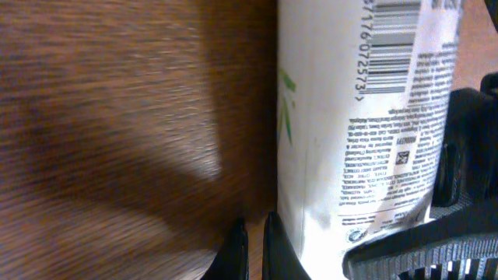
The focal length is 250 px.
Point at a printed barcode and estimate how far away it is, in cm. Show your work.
Location: (397, 14)
Opposite edges: (369, 43), (412, 50)
Size in pixels = sqrt((412 - 369)**2 + (50 - 43)**2) = 44 px
True size ~ 1.2 cm
Distance = focal length * true size / size in pixels = 250 * 1.2 / 44 = 6.8 cm
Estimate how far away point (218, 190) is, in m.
0.09
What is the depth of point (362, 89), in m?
0.07
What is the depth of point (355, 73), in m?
0.07
